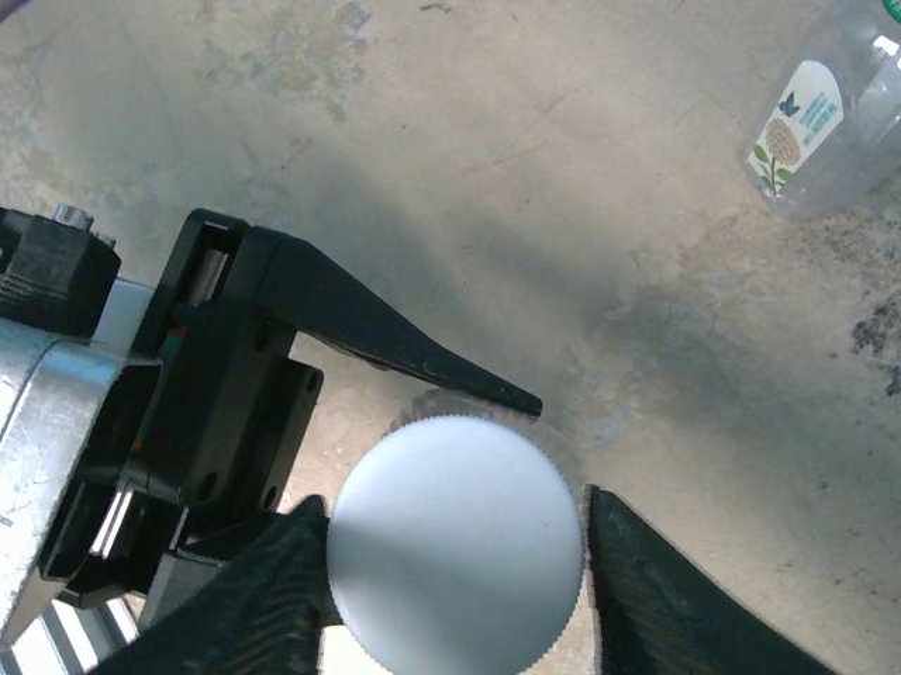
[INFO] remaining gripper advance to the label near (808, 113) (centimetres): 18.8
[INFO] sideways alignment to the slim bottle near (824, 144) (centimetres): right 16.0
[INFO] the label near (808, 113) side relative to gripper (left/right): right
[INFO] the slim bottle near (824, 144) distance along gripper axis (centimetres): 18.4
[INFO] wrist cam up-down from the tool axis to the label near (808, 113) (centimetres): up 4.8
